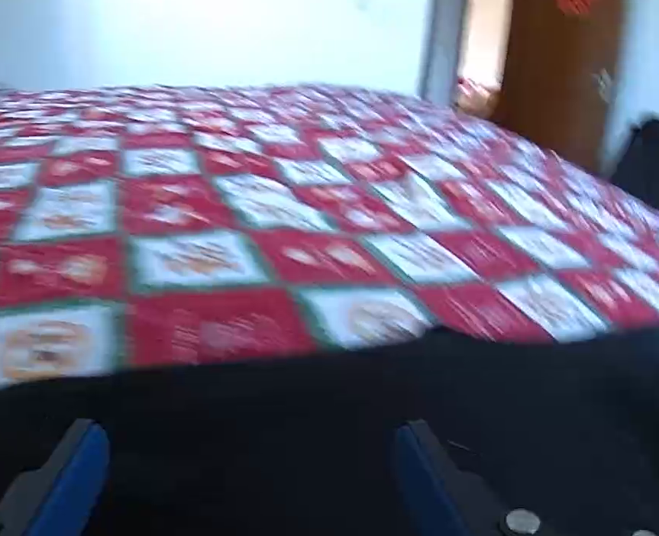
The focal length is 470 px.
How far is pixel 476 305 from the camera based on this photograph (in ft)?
1.092

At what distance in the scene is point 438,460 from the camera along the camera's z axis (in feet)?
0.301

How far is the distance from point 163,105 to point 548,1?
2.728 m

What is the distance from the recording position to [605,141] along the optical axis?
2306 mm

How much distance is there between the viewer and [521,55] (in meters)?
2.749

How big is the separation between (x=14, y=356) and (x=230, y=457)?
0.127m

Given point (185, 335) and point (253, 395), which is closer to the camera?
point (253, 395)

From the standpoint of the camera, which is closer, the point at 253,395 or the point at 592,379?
the point at 253,395

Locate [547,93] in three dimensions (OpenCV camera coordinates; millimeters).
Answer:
(1429, -1113, 2616)

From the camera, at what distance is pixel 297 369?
0.652 feet

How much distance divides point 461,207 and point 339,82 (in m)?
2.121

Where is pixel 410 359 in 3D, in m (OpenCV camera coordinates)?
(0.040, 0.043, 0.221)

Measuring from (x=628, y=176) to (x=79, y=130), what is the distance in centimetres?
249.0

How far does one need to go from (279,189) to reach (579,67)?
2.697 metres

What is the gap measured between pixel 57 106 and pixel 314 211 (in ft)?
2.514

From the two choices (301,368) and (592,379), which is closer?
(301,368)

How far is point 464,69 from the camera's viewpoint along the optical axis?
4436 millimetres

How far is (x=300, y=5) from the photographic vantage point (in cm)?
216.2

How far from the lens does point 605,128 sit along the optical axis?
7.483ft

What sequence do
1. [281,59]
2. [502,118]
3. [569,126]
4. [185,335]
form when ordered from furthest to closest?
[502,118] > [569,126] > [281,59] > [185,335]

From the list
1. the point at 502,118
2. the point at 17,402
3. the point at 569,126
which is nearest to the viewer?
the point at 17,402

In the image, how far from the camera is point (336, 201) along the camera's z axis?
485 millimetres

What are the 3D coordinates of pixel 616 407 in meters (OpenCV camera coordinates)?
(0.174, 0.076, 0.230)
